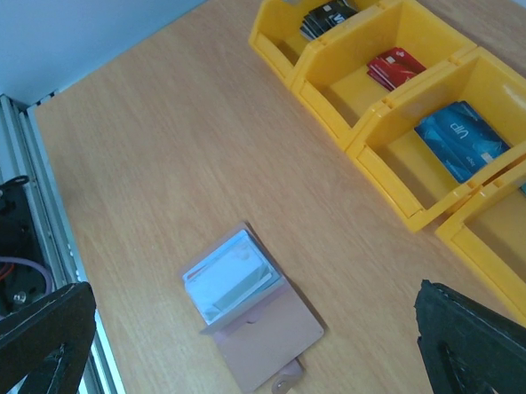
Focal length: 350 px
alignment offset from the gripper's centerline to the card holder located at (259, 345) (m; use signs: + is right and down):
[0.01, 0.25]
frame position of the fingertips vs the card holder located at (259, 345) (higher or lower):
higher
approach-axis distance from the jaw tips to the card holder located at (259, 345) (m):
0.19
